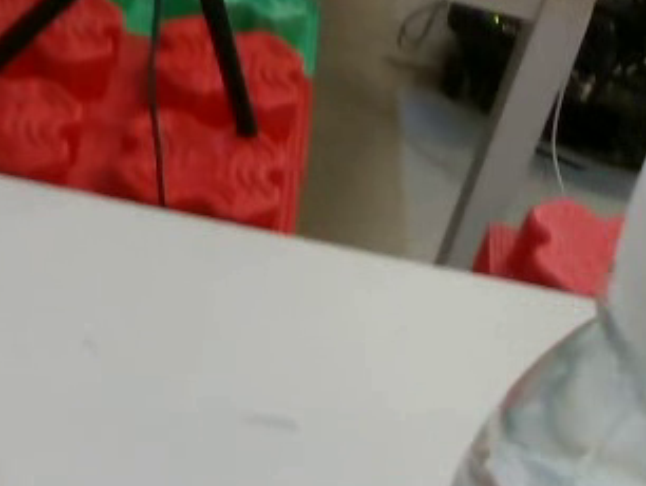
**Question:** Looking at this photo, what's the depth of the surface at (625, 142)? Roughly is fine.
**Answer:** 201 cm.

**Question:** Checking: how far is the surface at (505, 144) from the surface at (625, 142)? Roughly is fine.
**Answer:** 72 cm.

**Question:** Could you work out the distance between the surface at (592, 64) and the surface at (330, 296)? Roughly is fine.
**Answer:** 134 cm.

